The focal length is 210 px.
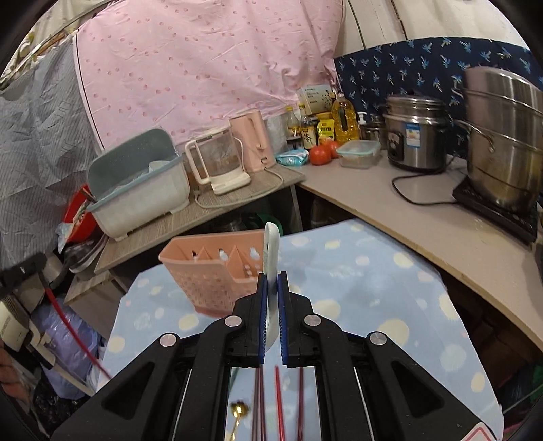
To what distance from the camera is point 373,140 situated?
74.7 centimetres

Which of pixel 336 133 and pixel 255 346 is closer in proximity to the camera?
pixel 255 346

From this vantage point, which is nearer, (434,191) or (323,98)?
(434,191)

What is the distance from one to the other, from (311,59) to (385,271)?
3.644ft

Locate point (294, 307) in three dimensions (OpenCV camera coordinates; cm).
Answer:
(0.9, 3.3, 8.4)

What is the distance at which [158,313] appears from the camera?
399 mm

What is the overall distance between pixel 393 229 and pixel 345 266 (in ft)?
0.458

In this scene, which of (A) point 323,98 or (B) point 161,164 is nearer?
(B) point 161,164

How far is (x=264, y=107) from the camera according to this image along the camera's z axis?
92.1cm

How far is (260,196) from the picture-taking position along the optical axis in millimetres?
642

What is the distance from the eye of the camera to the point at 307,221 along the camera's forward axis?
0.950 m

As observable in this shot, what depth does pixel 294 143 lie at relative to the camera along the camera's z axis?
0.959 meters

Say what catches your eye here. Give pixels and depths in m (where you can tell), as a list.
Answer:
- white ceramic spoon (272,251): 0.119 m
- gold spoon (239,412)
- blue spotted tablecloth (373,299): 0.317 m

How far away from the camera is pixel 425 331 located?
0.759 feet

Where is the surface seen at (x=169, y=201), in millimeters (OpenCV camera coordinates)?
(-358, -93, 660)

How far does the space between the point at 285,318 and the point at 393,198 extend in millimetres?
543

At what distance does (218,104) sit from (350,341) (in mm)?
1002

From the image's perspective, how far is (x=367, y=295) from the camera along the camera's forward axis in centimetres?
32.8
